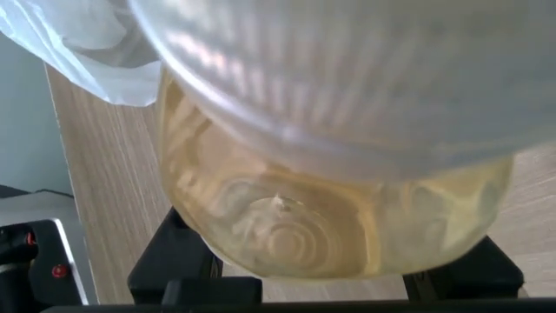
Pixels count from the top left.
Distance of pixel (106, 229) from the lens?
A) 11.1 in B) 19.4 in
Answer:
A
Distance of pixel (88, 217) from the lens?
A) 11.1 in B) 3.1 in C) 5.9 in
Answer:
A
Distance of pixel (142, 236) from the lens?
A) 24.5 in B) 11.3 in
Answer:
B
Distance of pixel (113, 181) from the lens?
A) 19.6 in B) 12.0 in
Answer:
B
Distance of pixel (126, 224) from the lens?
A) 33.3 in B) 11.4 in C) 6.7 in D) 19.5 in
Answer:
B
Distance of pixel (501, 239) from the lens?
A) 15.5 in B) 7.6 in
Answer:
A
